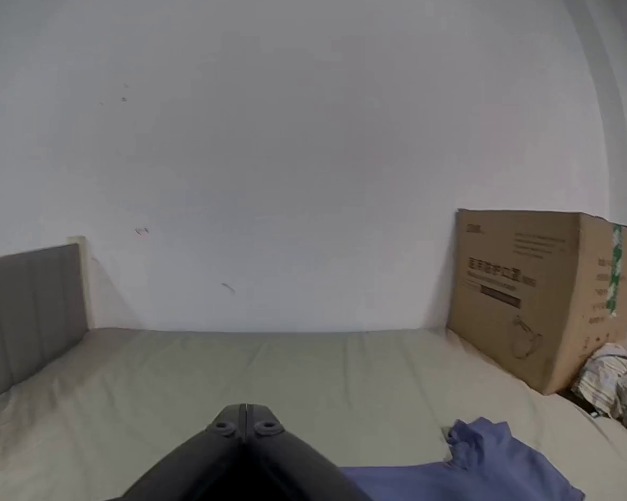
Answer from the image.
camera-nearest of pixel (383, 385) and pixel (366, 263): pixel (383, 385)
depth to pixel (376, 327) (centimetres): 119.4
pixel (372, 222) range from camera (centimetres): 114.8
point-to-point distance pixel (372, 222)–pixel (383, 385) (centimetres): 60.9
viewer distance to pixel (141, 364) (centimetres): 73.8
